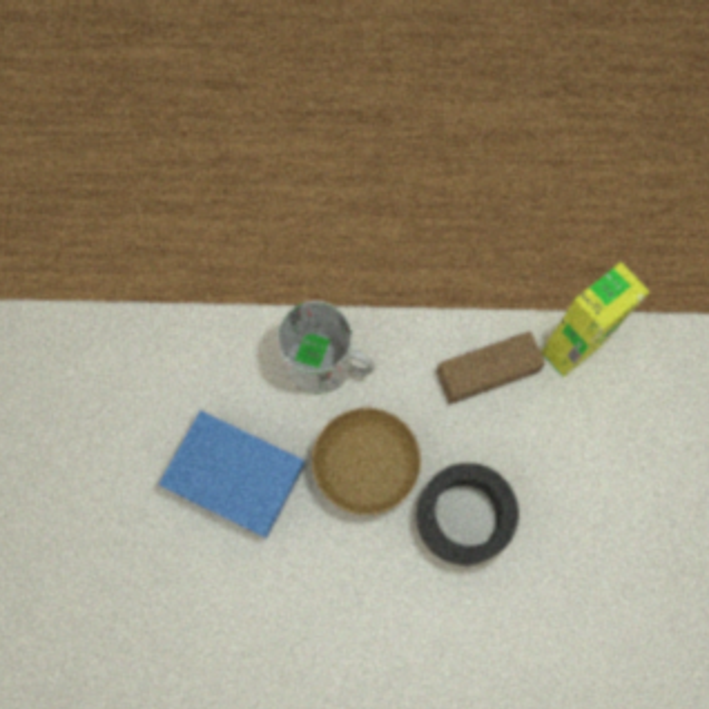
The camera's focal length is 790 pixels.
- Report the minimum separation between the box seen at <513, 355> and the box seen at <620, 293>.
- ~12 millimeters.
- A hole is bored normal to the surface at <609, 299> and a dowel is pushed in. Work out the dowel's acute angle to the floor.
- ~90 degrees.
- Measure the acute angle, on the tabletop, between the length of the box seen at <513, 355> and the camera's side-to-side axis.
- ~20 degrees.
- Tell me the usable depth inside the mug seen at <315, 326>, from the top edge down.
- ~90 millimeters.
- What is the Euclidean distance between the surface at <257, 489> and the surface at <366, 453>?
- ~137 millimeters.
